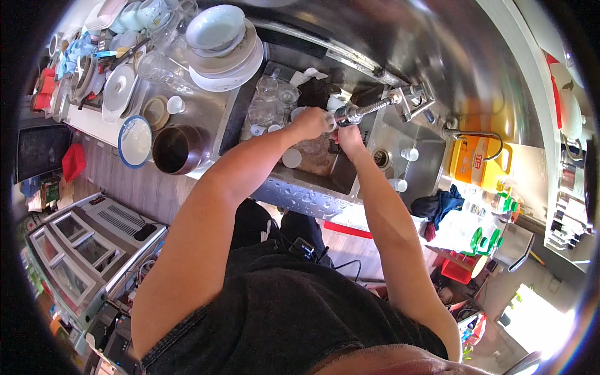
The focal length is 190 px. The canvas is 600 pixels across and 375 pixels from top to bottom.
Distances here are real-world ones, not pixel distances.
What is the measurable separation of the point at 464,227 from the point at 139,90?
1476mm

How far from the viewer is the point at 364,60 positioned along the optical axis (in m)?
0.501

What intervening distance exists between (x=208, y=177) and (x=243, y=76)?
1.068ft

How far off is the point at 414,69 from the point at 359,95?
0.265 m

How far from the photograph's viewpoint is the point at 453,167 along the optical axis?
63.8 cm

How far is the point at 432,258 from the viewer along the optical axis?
2.251 metres

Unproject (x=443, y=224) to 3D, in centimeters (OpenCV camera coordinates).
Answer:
(62.8, 18.6, 70.6)

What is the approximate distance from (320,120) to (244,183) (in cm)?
25.5

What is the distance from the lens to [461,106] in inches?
23.15

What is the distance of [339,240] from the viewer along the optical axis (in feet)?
5.371

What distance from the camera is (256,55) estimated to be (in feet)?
1.415

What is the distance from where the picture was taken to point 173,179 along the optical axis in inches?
48.10

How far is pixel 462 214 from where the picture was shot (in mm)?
732

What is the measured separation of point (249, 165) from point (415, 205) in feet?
2.244

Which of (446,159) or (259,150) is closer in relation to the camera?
(259,150)

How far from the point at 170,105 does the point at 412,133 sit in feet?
3.160

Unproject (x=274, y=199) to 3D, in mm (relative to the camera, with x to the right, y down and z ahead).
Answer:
(-89, 47, 549)

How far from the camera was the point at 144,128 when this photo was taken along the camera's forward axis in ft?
1.344

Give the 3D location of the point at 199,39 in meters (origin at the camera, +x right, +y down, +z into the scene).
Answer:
(-0.209, -0.284, 0.255)
